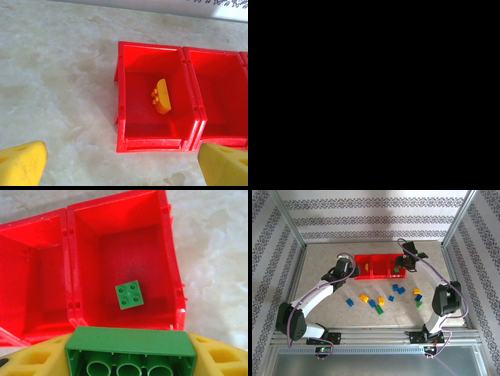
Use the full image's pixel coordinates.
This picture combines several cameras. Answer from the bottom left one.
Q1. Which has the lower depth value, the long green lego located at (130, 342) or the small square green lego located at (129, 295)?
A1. Comparing how far the long green lego located at (130, 342) and the small square green lego located at (129, 295) are from the camera, the nearer is the long green lego.

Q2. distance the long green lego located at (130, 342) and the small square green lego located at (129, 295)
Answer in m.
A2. Taking depth into account, the long green lego located at (130, 342) and the small square green lego located at (129, 295) are 0.127 m apart.

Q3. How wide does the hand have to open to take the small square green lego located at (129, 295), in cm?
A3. For the small square green lego located at (129, 295), the width is 3.1 cm.

